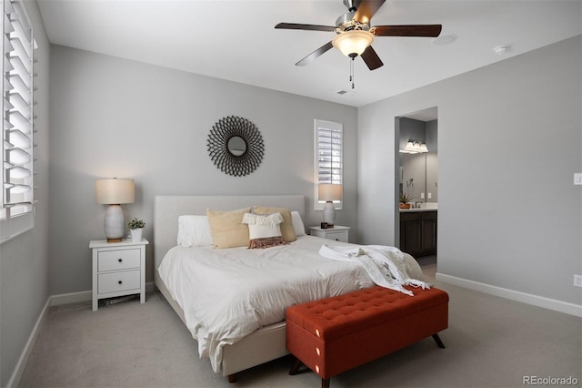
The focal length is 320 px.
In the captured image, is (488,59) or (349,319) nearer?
(349,319)

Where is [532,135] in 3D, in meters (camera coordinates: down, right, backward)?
(-0.64, 2.62, -3.47)

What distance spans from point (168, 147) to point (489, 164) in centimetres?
390

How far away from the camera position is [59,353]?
2352 millimetres

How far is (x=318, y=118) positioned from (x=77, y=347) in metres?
4.23

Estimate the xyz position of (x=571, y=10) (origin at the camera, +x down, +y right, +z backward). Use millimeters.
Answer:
(-1553, 2378, -2711)

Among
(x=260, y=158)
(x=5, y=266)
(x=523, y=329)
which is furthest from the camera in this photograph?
(x=260, y=158)

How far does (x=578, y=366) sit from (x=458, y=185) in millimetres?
2349

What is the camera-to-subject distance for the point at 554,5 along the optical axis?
2.63 meters

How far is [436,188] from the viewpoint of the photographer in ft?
21.2

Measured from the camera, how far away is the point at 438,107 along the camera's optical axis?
441 centimetres

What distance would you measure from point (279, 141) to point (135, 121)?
198 cm

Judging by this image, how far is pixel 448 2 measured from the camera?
2561mm

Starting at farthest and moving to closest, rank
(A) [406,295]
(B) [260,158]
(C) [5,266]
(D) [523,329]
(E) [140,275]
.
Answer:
(B) [260,158] → (E) [140,275] → (D) [523,329] → (A) [406,295] → (C) [5,266]

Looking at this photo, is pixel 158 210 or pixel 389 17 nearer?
pixel 389 17

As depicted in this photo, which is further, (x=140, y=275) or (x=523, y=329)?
(x=140, y=275)

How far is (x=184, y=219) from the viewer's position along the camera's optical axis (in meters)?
3.70

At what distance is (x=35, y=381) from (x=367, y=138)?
5.04 meters

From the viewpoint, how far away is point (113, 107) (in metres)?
3.61

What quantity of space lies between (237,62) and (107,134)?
1.68 meters

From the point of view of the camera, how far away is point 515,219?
3.61m

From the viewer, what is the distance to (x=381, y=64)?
2.82 metres

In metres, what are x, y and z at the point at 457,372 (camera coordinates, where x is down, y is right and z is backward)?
(1.19, 1.12, -2.15)
